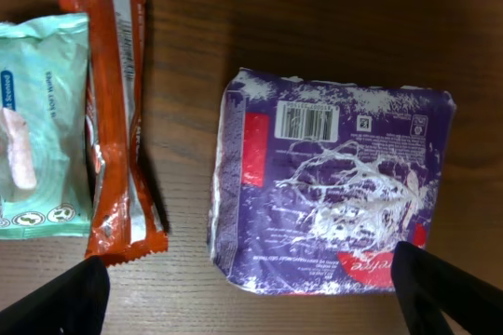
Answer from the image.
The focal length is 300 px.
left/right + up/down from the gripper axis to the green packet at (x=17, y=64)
left: 105 millimetres, then up: 56 millimetres
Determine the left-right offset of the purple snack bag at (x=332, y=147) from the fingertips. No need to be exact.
right: 46 millimetres
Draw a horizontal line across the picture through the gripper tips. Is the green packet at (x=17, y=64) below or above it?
above
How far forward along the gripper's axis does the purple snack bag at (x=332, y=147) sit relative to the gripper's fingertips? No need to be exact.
73 millimetres
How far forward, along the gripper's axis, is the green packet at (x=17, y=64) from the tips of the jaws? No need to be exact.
74 millimetres
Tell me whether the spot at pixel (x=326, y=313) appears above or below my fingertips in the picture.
below
